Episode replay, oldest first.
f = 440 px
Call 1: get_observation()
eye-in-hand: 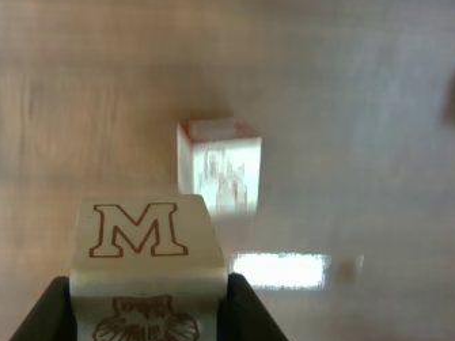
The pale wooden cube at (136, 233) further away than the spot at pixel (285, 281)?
No

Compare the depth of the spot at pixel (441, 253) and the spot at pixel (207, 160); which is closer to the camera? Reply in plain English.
It's the spot at pixel (207, 160).

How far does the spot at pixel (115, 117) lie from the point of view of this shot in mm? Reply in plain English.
The depth is 191mm.

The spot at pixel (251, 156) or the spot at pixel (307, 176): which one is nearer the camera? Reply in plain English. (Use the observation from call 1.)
Closer: the spot at pixel (251, 156)

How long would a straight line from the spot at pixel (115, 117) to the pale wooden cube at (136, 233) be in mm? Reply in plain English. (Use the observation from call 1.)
Approximately 105mm.

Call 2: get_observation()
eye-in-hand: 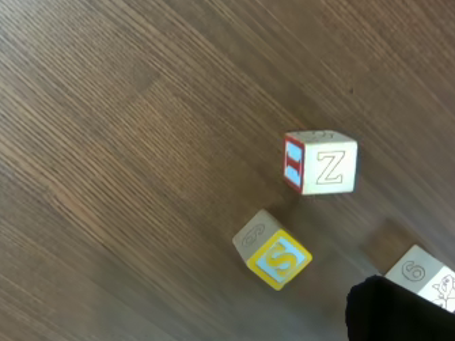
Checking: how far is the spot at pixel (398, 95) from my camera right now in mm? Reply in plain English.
It's about 291mm away.

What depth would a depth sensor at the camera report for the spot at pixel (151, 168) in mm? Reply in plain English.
Its depth is about 264mm.

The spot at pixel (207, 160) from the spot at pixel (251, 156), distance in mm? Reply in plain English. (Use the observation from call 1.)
19mm or so.

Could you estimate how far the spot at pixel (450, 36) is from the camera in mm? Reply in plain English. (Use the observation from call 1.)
Maybe 227mm.

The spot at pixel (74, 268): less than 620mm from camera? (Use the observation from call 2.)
Yes

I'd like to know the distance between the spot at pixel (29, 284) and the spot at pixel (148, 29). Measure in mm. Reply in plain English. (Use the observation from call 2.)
Straight line: 173mm.

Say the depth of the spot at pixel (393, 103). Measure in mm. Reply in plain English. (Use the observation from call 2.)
The spot at pixel (393, 103) sits about 292mm away.

